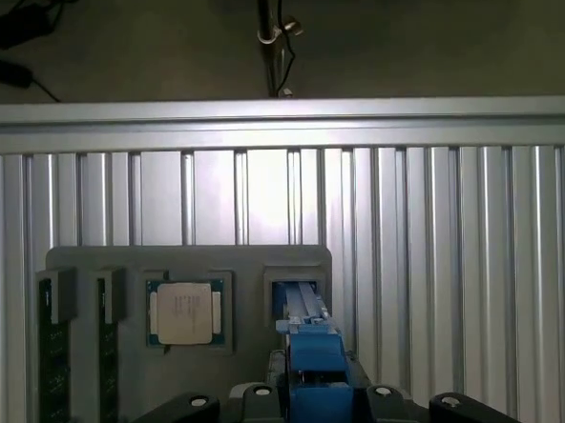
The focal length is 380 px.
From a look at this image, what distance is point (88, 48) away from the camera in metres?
1.123

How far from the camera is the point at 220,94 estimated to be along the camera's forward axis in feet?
3.680

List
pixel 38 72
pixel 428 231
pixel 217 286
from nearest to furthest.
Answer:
1. pixel 217 286
2. pixel 428 231
3. pixel 38 72

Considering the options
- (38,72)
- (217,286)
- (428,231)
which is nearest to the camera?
(217,286)

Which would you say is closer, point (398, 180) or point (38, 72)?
point (398, 180)

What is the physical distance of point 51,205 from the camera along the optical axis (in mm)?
276

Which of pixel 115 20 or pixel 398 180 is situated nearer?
pixel 398 180

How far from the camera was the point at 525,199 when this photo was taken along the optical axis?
28.0 centimetres

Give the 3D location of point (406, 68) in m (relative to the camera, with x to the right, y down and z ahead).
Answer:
(0.366, -0.425, 1.111)

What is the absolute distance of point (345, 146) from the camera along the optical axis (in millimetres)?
280

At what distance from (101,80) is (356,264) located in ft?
3.667

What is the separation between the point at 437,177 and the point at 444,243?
0.162 ft

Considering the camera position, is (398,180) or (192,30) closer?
(398,180)

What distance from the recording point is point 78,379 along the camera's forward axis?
26.3 centimetres

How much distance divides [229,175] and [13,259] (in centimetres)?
17.1

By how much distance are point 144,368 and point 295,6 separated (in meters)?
1.125

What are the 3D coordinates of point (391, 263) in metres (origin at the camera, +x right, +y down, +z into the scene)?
(0.081, 0.038, 0.277)

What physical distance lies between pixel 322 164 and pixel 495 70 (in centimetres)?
111.0

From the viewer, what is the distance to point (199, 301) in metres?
0.253

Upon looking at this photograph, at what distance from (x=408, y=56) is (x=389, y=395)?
119.0 centimetres

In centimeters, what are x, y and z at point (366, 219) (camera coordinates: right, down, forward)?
(6.3, 0.6, 27.8)

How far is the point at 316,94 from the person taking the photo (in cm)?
110.1

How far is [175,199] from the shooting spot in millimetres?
277
